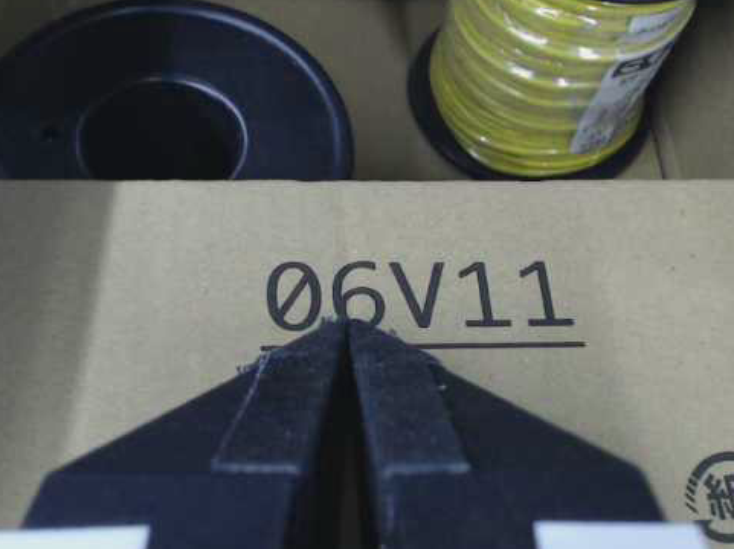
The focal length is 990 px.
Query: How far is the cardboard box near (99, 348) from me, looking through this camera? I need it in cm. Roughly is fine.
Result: 16
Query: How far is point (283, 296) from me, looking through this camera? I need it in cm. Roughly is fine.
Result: 17
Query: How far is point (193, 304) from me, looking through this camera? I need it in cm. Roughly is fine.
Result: 17
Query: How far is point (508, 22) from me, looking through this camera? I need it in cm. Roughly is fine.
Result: 25
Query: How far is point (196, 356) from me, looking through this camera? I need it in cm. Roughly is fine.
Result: 16
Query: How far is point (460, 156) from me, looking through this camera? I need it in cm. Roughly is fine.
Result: 30
